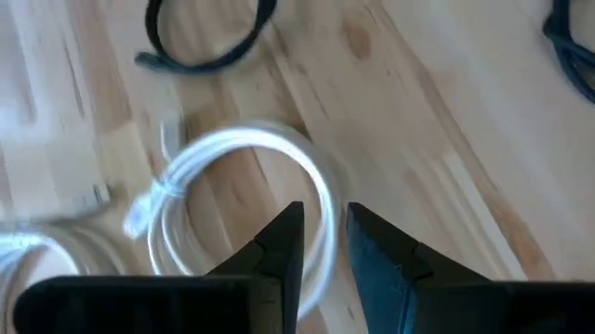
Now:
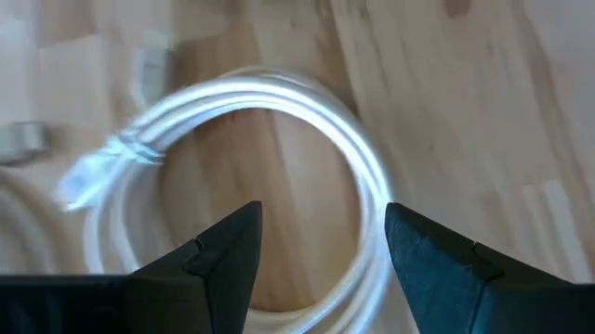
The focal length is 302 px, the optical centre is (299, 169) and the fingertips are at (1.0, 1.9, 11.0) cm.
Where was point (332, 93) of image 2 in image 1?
[291, 127]
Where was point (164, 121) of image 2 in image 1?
[184, 166]
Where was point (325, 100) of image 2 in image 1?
[287, 133]
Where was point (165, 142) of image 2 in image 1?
[186, 181]
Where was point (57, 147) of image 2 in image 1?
[118, 196]
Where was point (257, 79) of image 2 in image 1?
[240, 128]
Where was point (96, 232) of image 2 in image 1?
[153, 249]
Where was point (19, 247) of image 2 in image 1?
[109, 267]
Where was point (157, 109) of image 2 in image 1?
[178, 159]
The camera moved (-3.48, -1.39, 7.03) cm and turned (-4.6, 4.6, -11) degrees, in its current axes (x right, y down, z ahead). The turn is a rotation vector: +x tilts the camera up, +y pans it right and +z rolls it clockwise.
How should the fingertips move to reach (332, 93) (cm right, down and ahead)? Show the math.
In image 1: (291, 127)
Lens distortion: small
With the camera's turn undone = (291, 127) rotated by (4.6, -4.6, 11) degrees = (277, 99)
Disparity in x = 277 - 332 = -55 px
Pixels from centre = 277 - 299 = -22 px
Depth = (focal length · move right - pixels from centre · move ahead) / disparity = (302 · (-3.48) - (-22) · 7.03) / (-55) = (-1050.96 - (-154.66)) / (-55) = -896.3 / (-55) = 16.3 cm
Right of the camera = (x - centre x) · depth / focal length = (332 - 299) · 16.3 / 302 = 1.8 cm
Down from the camera = (y - centre y) · depth / focal length = (93 - 169) · 16.3 / 302 = -4.1 cm
Offset = (right, down, depth) - fingertips = (1.8, -4.1, 16.3) - (1.0, 1.9, 11.0) = (0.8, -6.0, 5.3) cm
Is that point where the fingertips would close? no
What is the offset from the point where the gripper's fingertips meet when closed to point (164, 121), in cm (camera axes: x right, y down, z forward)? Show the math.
In image 1: (184, 166)
Lens distortion: small
With the camera's turn undone = (184, 166) rotated by (4.6, -4.6, 11) degrees = (160, 116)
Disparity in y = 116 - 121 = -5 px, too small to triangulate
Estimated depth ≈ 13.9 cm
Right of the camera = (x - centre x) · depth / focal length = (164 - 299) · 13.9 / 302 = -6.2 cm
Down from the camera = (y - centre y) · depth / focal length = (121 - 169) · 13.9 / 302 = -2.2 cm
Offset = (right, down, depth) - fingertips = (-6.2, -2.2, 13.9) - (1.0, 1.9, 11.0) = (-7.2, -4.1, 2.9) cm
Is that point where the fingertips would close? no
